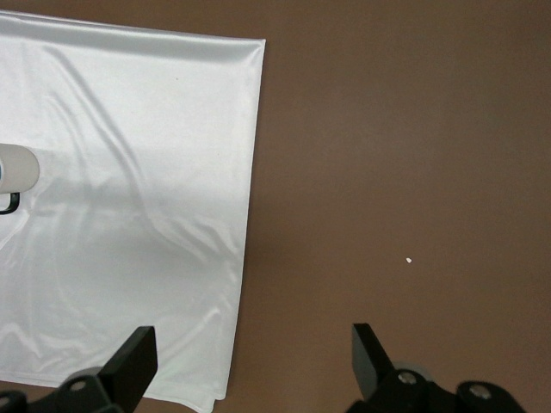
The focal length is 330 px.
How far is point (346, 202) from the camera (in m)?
0.60
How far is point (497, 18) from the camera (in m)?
0.54
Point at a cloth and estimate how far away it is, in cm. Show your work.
Position in the image: (134, 118)
Opposite edges: (20, 203), (246, 225)
Span in pixels = sqrt((246 - 20)**2 + (225 - 203)**2) = 227 px
Physical span ~ 42.8 cm
Distance = focal length * physical span / span in pixels = 330 * 42.8 / 227 = 62.2 cm
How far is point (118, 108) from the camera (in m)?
0.59
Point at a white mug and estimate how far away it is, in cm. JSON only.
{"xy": [20, 169], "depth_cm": 56.8}
